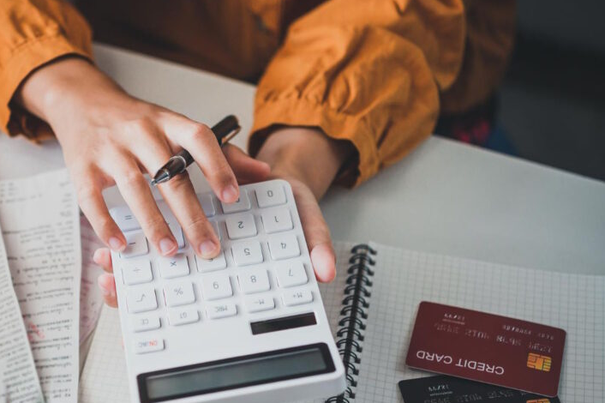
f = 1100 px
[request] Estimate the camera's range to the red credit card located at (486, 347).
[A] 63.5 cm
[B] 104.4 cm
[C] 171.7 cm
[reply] A
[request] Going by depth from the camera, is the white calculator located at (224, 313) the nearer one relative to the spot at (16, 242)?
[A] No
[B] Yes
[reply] B
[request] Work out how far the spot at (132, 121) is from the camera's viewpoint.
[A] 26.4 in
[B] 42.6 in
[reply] A
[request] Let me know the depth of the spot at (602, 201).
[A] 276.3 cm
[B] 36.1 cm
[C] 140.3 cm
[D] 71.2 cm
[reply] D
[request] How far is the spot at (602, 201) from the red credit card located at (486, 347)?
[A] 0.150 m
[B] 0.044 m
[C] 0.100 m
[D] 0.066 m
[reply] A
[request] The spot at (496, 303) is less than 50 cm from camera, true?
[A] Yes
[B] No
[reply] B
